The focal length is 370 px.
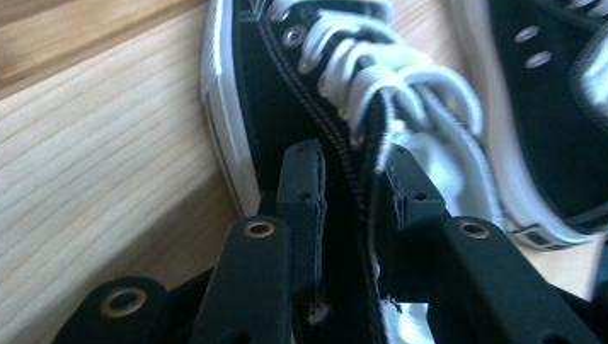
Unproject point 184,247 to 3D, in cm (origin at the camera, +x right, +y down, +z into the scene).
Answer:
(-4.4, 2.8, 13.7)

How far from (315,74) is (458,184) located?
61 millimetres

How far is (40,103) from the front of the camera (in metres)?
0.138

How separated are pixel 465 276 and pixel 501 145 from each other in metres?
0.159

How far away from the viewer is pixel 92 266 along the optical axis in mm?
124

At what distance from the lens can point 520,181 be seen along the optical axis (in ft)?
0.599

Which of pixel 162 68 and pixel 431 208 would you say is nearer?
pixel 431 208

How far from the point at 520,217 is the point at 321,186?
0.136 meters

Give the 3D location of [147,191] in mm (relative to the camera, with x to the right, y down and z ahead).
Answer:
(-59, 7, 139)

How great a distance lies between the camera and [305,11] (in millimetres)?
142

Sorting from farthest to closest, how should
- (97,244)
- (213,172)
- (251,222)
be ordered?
(213,172)
(97,244)
(251,222)

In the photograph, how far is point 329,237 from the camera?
97mm

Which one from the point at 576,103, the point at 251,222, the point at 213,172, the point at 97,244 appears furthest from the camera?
the point at 576,103

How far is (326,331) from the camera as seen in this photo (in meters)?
0.089

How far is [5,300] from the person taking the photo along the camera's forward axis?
11.2cm

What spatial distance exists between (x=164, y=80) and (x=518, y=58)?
0.190 meters

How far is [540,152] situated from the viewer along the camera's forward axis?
0.591ft

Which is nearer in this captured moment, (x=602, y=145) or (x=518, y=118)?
(x=602, y=145)

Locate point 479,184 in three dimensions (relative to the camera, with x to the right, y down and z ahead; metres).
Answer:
(0.059, 0.004, 0.123)

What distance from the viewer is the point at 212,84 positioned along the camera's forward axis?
0.460 feet

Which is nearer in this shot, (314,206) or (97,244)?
(314,206)
